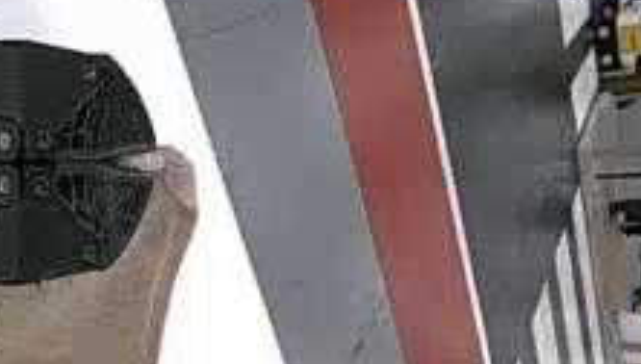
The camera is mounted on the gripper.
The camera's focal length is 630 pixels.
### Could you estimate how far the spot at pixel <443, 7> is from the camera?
The depth is 3.31m.

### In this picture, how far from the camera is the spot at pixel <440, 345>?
Looks like 3.00m.

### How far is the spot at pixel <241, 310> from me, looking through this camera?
Approximately 0.57m.

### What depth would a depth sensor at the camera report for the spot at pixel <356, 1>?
The camera is 2.47m from the spot at pixel <356, 1>.

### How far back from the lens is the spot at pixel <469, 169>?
I'd say 3.50m.

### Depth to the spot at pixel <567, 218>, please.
Estimated at 5.69m.

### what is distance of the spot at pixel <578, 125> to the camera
Estimated at 6.51m.

